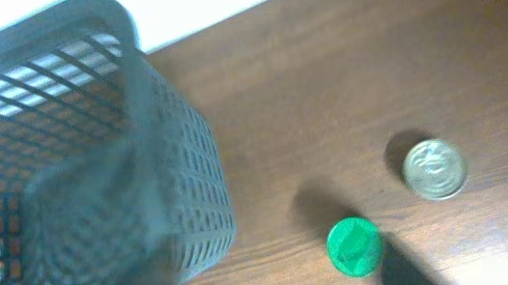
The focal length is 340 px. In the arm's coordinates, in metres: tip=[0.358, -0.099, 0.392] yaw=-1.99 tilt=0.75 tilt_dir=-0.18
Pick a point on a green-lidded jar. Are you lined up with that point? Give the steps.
Green-lidded jar: pixel (353, 239)
Spot straight below the gripper: (338, 233)
Error right in the picture ≈ 0.018 m
Error up in the picture ≈ -0.007 m
Picture right, in the arm's axes = (cos(yaw), sin(yaw)) = (cos(-1.99), sin(-1.99)) = (-0.407, -0.913)
Picture up, in the arm's axes = (-sin(yaw), cos(yaw)) = (0.913, -0.407)
Move = error right · picture right + error up · picture up = 0.018 · (-0.407, -0.913) + (-0.007) · (0.913, -0.407) = (-0.014, -0.014) m
New position = tip + move = (0.358, -0.099) + (-0.014, -0.014) = (0.344, -0.113) m
Distance to move = √((-0.014)² + (-0.014)²) = 0.01980 m
Lined up (within 0.02 m)? 0.01980 < 0.02, so yes
